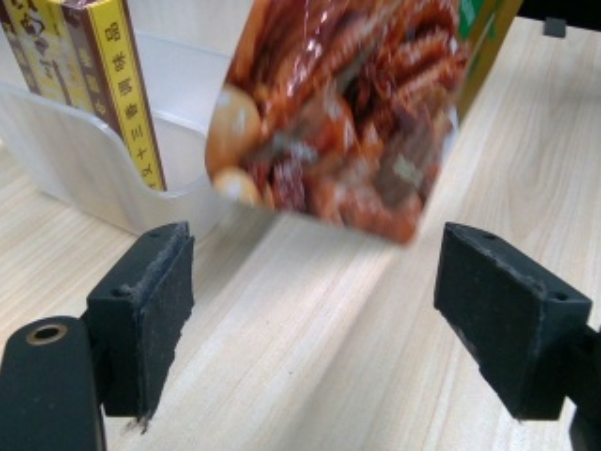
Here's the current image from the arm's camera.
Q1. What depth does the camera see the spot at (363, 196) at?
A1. Looks like 16.2 centimeters.

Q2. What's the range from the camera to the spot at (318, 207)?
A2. Maybe 15.9 centimeters.

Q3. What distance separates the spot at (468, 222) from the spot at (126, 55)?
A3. I'd say 20.8 centimeters.

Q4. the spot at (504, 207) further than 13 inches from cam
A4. no

